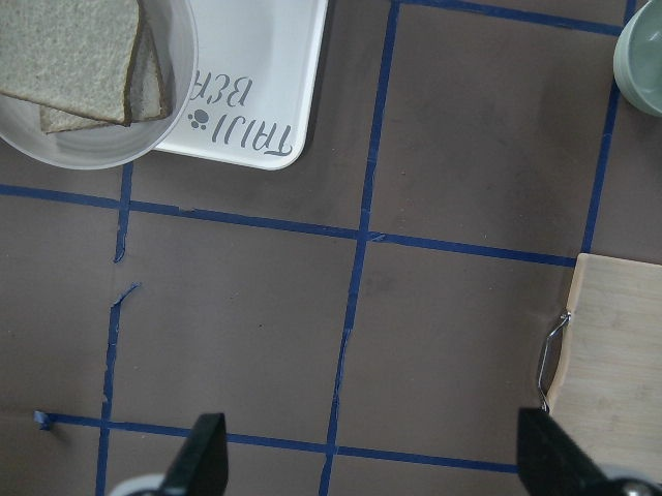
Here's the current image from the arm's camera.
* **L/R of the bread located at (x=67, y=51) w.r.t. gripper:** Left.
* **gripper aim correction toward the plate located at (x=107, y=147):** 19.6 centimetres to the left, 11.9 centimetres up.
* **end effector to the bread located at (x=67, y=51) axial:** 20.6 centimetres.
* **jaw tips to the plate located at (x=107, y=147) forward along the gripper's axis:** 24.0 centimetres.
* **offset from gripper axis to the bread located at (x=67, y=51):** 20.7 centimetres to the left, 18.4 centimetres up.
